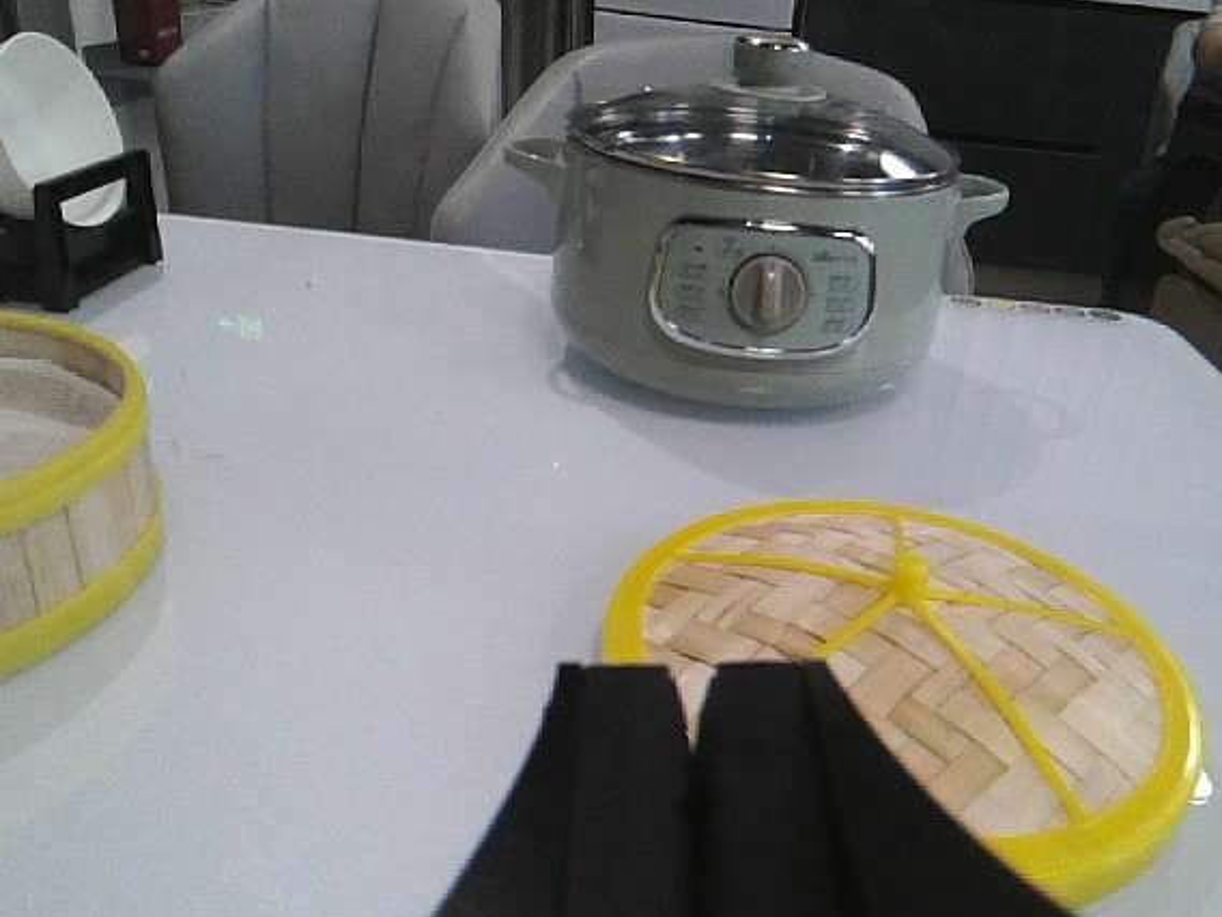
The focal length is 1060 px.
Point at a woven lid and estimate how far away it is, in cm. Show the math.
Location: (1012, 683)
Opposite edges: (659, 544), (1193, 791)
Apparent size = √((1193 − 659)² + (791 − 544)²) = 588 px
Real size ≈ 21.4 cm
Depth = focal length × real size / apparent size = 1060 × 21.4 / 588 = 38.6 cm
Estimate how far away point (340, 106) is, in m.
1.506
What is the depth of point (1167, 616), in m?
0.473
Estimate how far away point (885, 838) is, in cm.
8.0
